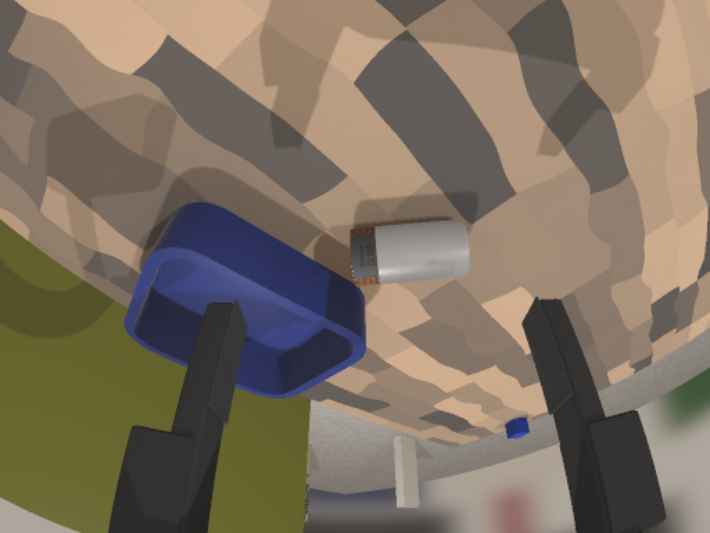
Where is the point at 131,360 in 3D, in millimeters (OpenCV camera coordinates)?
(-362, 151, 468)

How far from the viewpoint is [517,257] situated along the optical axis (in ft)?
0.570

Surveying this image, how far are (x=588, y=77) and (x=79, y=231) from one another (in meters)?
0.267

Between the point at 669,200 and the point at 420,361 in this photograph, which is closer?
the point at 669,200

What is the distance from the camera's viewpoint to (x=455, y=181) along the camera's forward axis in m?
0.142

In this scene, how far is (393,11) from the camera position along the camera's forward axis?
9.4 cm

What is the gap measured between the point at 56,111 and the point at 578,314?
33.4 centimetres

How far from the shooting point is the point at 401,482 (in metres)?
2.304

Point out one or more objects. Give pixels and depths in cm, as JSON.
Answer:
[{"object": "cube", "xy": [517, 428], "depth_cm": 34.8}, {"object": "tray", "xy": [262, 268], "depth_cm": 14.8}, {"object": "battery", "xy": [409, 253], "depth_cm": 14.1}]

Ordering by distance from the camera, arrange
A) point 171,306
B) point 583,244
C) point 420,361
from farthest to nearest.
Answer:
point 420,361, point 171,306, point 583,244

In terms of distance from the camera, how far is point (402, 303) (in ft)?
0.656

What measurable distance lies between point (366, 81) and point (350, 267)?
9.4 centimetres

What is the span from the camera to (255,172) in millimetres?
140

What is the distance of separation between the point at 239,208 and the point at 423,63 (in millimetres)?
101

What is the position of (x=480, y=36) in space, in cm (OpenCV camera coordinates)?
(4.4, -8.1, 9.8)

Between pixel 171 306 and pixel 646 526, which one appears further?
pixel 171 306

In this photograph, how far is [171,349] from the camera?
0.630 feet

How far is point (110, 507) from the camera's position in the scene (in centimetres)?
31.6
